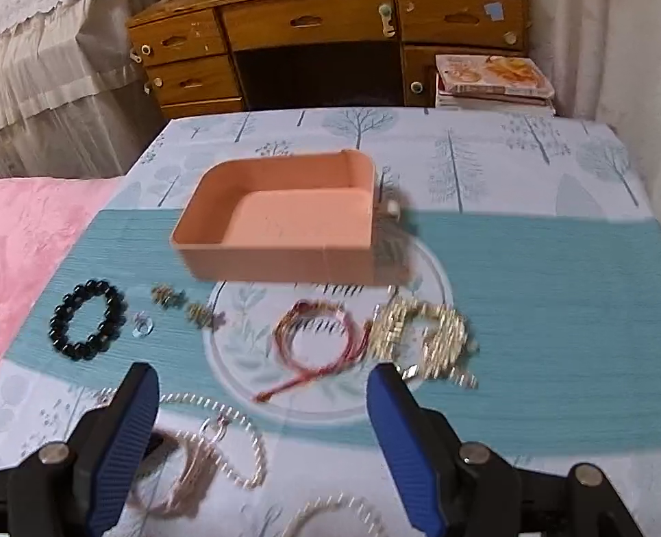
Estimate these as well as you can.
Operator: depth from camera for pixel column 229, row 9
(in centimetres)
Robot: 99.7 centimetres
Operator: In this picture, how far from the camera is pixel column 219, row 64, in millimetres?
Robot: 1142 millimetres
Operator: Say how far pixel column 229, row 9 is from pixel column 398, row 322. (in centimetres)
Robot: 107.9 centimetres
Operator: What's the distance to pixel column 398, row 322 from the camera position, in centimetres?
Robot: 31.4 centimetres
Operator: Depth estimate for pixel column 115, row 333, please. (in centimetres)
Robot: 34.3 centimetres
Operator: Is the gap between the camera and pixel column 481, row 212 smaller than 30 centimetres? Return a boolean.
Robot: False
